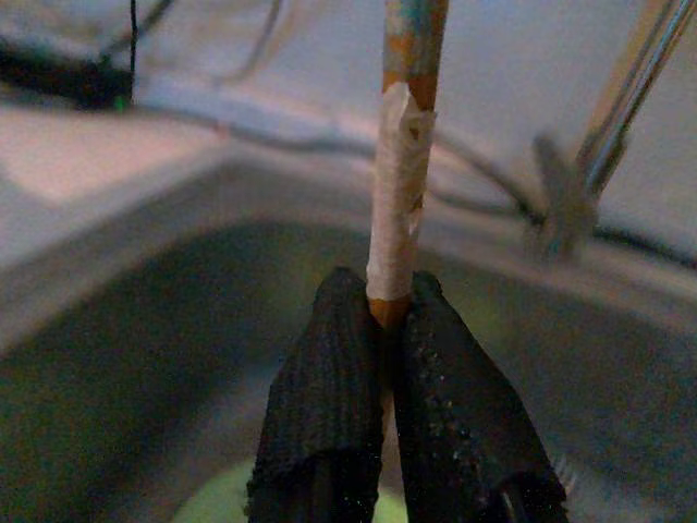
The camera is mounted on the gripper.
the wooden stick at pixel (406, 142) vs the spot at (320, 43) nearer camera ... The wooden stick at pixel (406, 142).
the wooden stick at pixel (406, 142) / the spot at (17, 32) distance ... 51 cm.
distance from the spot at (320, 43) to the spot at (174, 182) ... 17 cm.
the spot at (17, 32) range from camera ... 41 cm.
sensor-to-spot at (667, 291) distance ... 33 cm.
